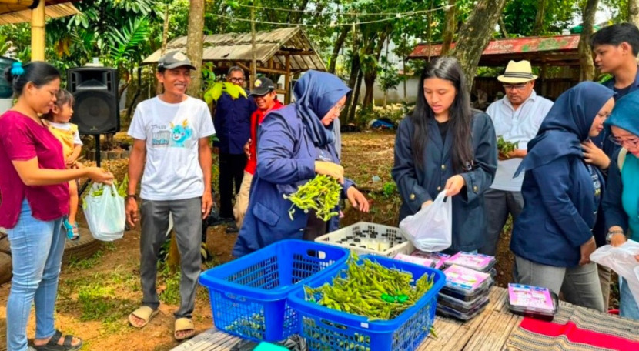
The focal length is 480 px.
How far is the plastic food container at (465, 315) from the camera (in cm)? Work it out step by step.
Endpoints: (436, 309), (484, 309)
Real size: about 18.3 cm
Size in the image = 484 - 436 = 48 px
Distance from the camera = focal length * real size / size in the image = 480 * 18.3 / 48 = 183.0 cm
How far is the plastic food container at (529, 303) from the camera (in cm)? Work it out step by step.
Endpoints: (507, 297), (557, 305)
Real size: about 19.9 cm
Size in the image = sqrt((557 - 507)^2 + (305 - 297)^2) = 51 px
Distance from the camera = focal length * real size / size in the image = 480 * 19.9 / 51 = 187.3 cm
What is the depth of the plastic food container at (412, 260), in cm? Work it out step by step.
Endpoints: (395, 255), (436, 265)
Real size: about 18.1 cm
Size in the image = sqrt((436 - 395)^2 + (265 - 255)^2) = 42 px
Distance from the camera = focal length * real size / size in the image = 480 * 18.1 / 42 = 206.9 cm
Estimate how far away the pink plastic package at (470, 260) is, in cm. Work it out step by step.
Endpoints: (450, 256), (494, 265)
Real size: about 19.8 cm
Size in the image = sqrt((494 - 450)^2 + (265 - 256)^2) = 45 px
Distance from the camera = focal length * real size / size in the image = 480 * 19.8 / 45 = 211.2 cm
